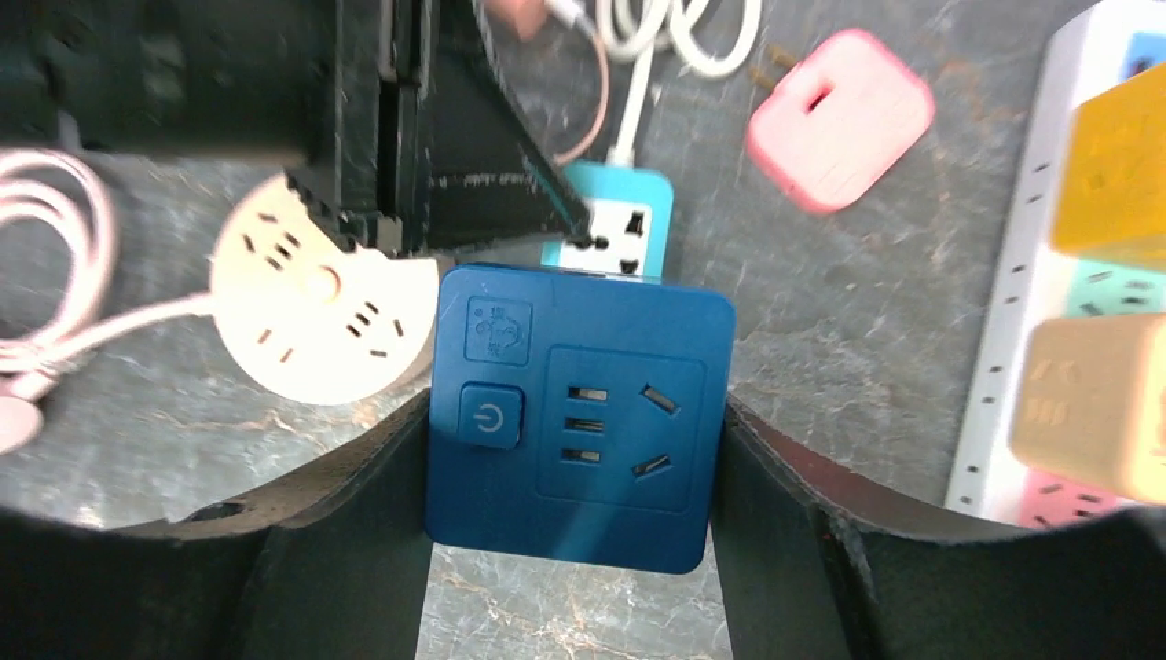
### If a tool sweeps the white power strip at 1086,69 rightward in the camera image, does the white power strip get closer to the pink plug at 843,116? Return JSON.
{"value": "no"}

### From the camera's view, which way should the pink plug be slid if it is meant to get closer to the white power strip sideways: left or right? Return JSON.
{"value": "right"}

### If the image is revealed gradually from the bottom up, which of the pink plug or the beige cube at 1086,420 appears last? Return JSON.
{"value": "the pink plug"}

